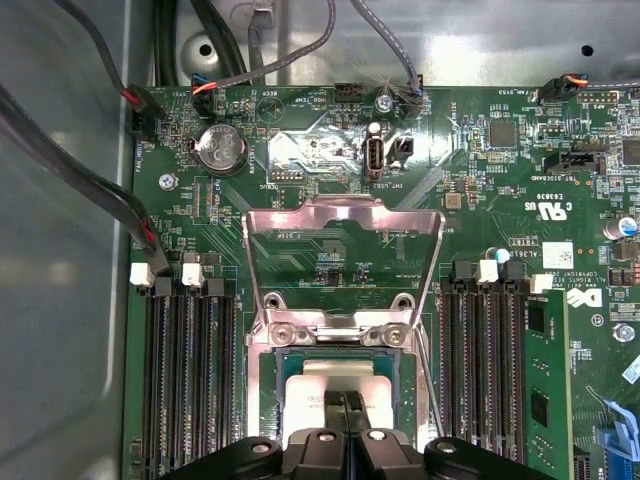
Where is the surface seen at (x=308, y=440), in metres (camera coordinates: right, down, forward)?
(-0.003, 0.053, 0.106)

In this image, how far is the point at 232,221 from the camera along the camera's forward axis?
6.75 inches

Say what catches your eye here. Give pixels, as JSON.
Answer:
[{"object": "cpu cover", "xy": [345, 214]}]

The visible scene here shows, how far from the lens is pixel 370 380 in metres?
0.158

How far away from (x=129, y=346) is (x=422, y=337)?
0.123 m

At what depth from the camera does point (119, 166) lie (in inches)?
6.56

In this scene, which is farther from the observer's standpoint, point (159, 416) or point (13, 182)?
point (159, 416)

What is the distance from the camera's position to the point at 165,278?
0.495 feet

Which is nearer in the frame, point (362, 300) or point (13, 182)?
point (13, 182)

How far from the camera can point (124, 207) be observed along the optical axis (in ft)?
0.415

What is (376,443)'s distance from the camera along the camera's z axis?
107mm

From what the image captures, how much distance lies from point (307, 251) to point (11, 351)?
0.344 ft

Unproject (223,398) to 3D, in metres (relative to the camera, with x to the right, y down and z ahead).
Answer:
(-0.040, 0.064, 0.164)

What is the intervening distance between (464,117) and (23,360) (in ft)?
0.608

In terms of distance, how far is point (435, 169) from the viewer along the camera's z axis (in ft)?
0.565

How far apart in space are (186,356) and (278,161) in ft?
0.301

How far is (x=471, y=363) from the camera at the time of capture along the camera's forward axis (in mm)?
162

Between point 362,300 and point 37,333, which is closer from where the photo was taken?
point 37,333
